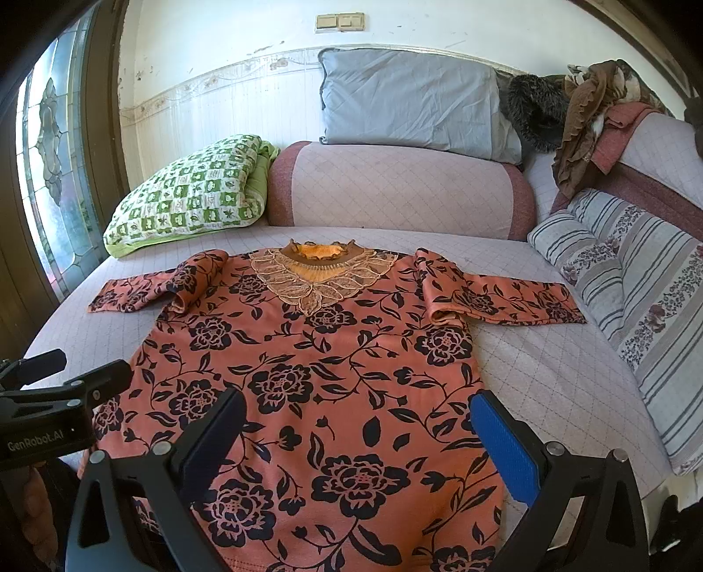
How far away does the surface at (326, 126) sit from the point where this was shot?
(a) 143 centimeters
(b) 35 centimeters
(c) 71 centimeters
c
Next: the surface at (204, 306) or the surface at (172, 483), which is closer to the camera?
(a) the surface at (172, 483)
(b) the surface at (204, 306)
a
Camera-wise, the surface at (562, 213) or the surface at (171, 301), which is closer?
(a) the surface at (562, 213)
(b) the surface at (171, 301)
b
